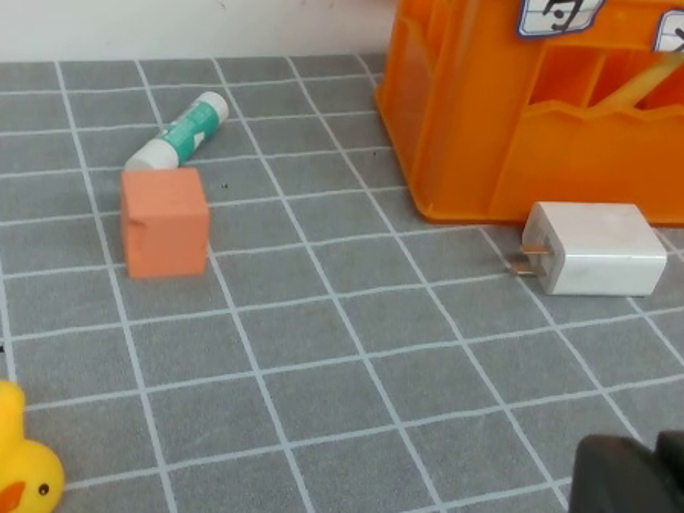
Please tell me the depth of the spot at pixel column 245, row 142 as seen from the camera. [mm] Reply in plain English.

From the look of it, the spot at pixel column 245, row 142 is 544 mm from the camera.

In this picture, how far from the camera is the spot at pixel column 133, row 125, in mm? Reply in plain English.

The distance from the camera to the spot at pixel column 133, row 125 comes out to 544 mm.

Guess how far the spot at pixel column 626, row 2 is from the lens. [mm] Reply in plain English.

The z-distance from the camera to the spot at pixel column 626, row 2 is 427 mm.

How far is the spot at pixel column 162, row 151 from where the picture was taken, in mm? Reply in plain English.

The depth of the spot at pixel column 162, row 151 is 491 mm.

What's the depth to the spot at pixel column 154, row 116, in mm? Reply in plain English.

From where the picture was taken, the spot at pixel column 154, row 116 is about 554 mm away.

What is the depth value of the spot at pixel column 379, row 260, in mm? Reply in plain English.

Looking through the camera, the spot at pixel column 379, row 260 is about 471 mm away.

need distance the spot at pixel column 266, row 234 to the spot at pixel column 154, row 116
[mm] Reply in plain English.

Between the spot at pixel column 266, row 234 and the spot at pixel column 154, row 116, the distance is 130 mm.

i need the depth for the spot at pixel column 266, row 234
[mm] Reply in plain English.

The spot at pixel column 266, row 234 is at a depth of 477 mm.

